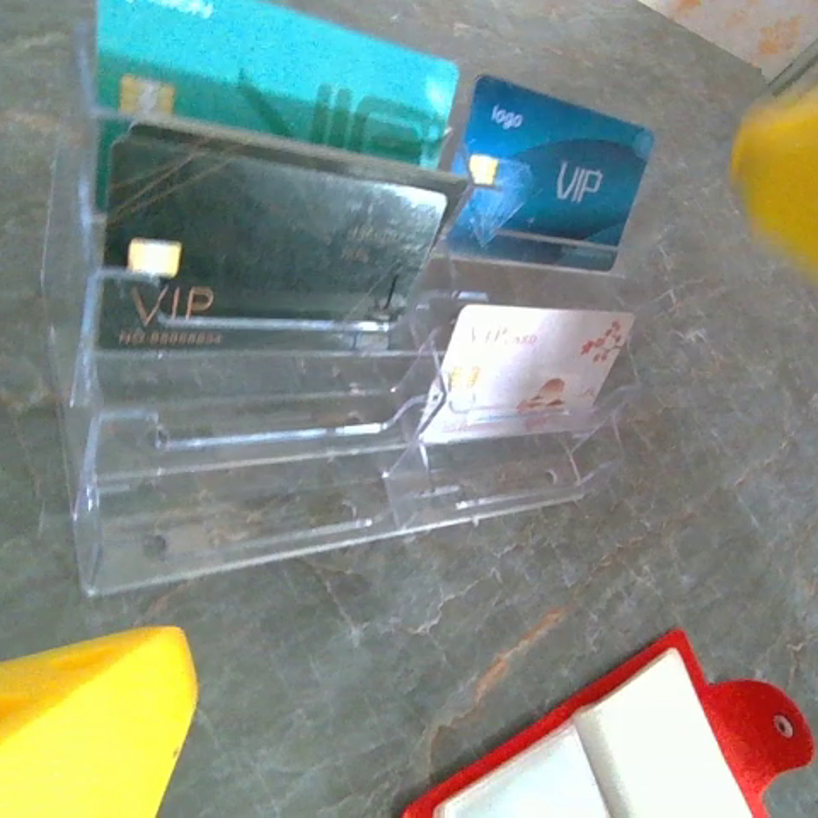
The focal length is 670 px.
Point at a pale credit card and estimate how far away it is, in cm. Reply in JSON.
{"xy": [522, 365], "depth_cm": 25.1}
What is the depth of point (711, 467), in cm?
37.5
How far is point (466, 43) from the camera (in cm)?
41.7
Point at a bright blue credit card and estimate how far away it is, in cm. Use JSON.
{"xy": [547, 179], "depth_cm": 22.6}
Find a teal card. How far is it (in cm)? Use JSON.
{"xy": [276, 77], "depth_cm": 16.4}
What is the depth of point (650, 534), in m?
0.323
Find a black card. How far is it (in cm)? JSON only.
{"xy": [259, 239], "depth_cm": 16.7}
